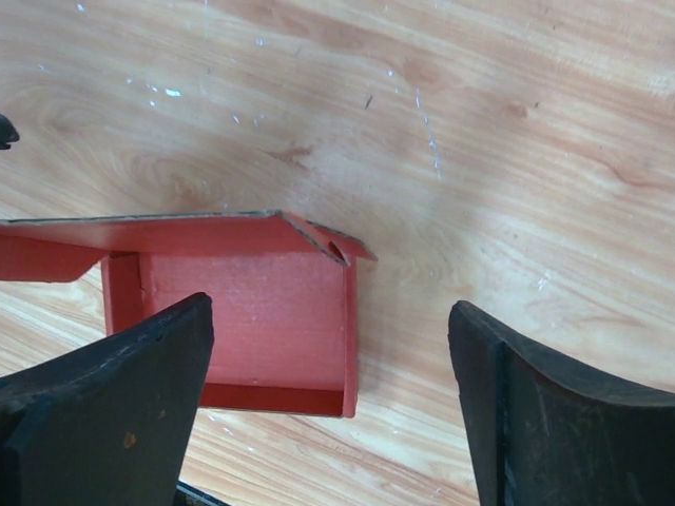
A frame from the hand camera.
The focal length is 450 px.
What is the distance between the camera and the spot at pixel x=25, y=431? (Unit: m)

Estimated at 0.065 meters.

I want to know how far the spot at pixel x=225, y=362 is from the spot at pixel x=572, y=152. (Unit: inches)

They're about 8.2 inches apart.

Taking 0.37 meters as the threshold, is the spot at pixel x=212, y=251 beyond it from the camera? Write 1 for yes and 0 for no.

0

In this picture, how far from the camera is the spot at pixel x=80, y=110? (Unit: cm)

Around 25.3 centimeters.

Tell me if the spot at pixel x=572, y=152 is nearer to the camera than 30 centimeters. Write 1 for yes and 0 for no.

1

